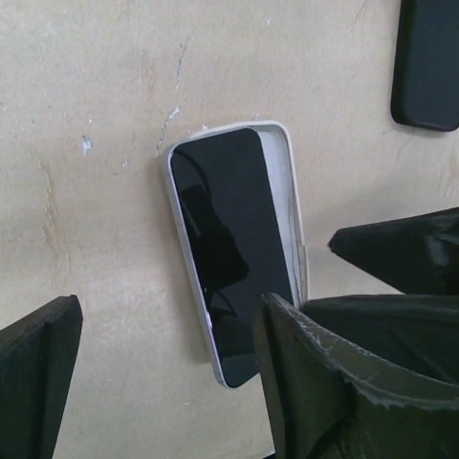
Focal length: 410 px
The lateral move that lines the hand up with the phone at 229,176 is 32 mm right.
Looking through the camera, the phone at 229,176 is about 243 mm away.
